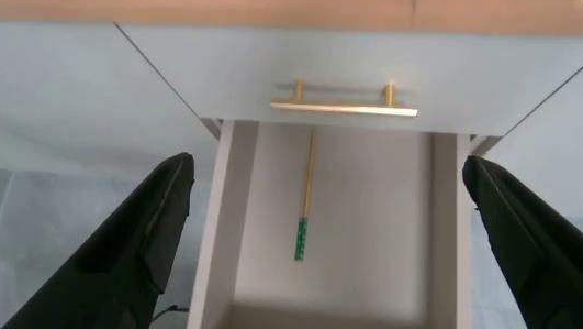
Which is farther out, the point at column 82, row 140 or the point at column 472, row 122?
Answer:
the point at column 82, row 140
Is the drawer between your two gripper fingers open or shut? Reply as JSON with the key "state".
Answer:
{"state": "open"}
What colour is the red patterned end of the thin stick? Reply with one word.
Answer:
Green
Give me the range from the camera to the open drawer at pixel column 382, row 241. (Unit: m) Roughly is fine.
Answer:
around 0.62 metres
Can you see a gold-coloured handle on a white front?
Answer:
Yes, near the top.
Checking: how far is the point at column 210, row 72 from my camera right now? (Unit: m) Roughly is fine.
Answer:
around 0.37 metres
